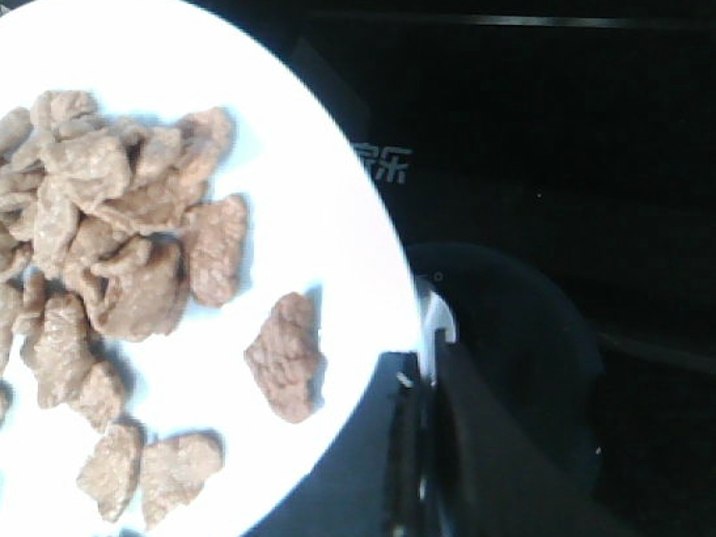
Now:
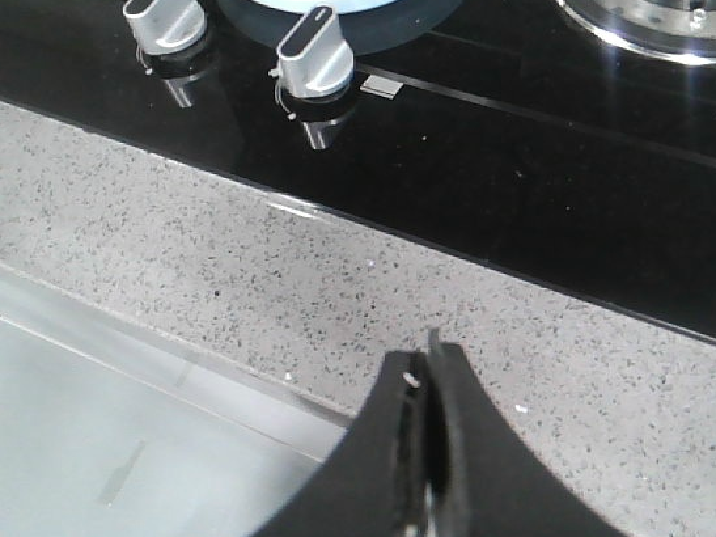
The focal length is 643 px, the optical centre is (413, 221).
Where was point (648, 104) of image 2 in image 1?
out of view
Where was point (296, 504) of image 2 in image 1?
on the gripper
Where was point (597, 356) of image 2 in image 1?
out of view
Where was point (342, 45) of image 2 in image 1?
[433, 307]
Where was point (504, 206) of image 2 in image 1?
out of view
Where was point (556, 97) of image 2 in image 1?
out of view
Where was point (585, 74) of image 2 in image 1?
out of view
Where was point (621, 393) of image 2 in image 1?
out of view
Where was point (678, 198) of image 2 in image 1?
out of view
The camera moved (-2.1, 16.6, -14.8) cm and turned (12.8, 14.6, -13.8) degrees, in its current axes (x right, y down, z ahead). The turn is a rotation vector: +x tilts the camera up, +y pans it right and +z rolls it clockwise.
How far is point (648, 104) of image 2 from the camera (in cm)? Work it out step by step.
In image 1: out of view, so can't triangulate
Estimated depth ≈ 34.1 cm
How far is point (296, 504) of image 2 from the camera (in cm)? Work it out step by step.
In image 1: it moves with the camera, so can't triangulate
Estimated depth ≈ 7.0 cm
